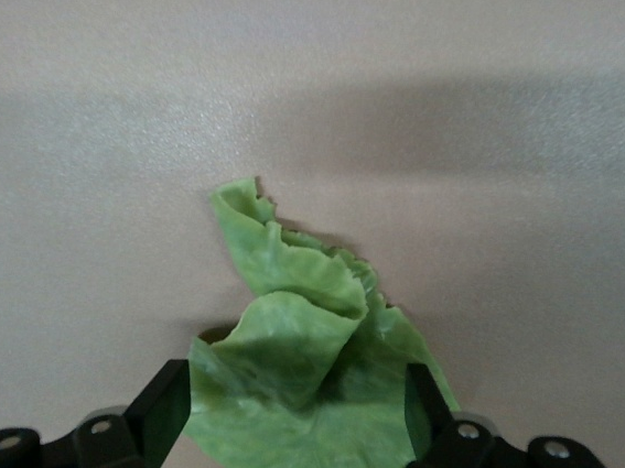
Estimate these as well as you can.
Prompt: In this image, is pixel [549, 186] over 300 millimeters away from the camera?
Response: no

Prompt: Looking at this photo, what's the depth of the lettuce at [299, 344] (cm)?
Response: 15.1

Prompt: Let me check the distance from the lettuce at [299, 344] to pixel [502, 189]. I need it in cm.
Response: 8.9

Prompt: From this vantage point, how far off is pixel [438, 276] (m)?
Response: 0.156

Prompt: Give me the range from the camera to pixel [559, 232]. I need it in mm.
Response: 148

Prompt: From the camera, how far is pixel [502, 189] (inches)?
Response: 5.8

